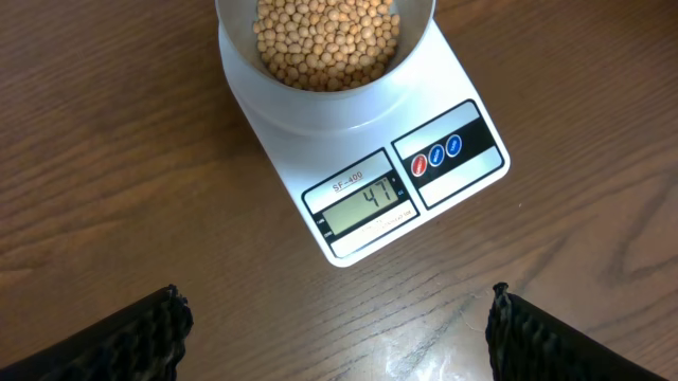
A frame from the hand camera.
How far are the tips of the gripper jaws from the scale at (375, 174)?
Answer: 6.2 inches, roughly.
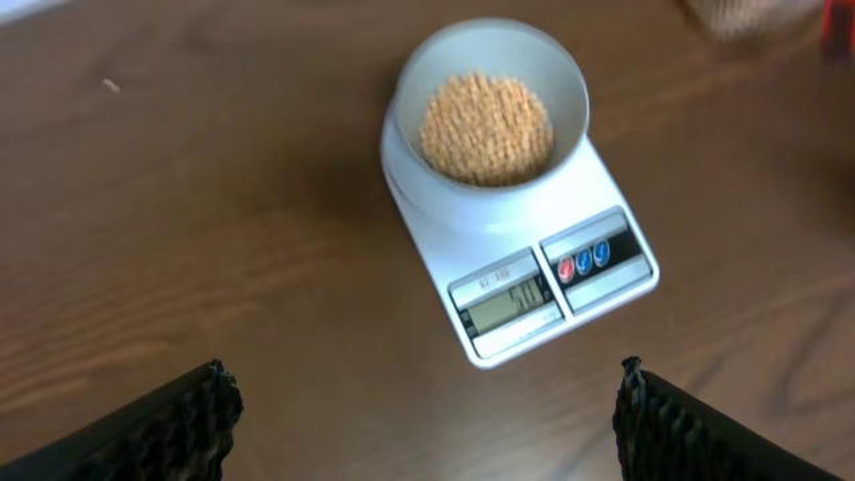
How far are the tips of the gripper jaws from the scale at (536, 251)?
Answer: 9.0 inches, roughly.
